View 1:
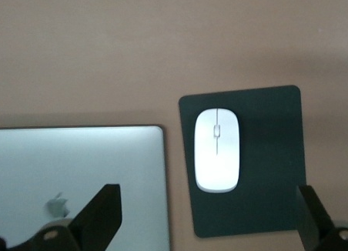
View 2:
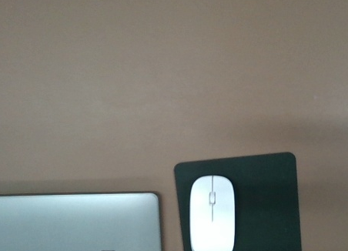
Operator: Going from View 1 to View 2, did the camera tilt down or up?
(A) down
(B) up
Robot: (B)
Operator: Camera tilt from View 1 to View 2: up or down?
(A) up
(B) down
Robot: (A)
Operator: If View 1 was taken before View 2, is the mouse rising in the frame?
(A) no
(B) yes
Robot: (A)
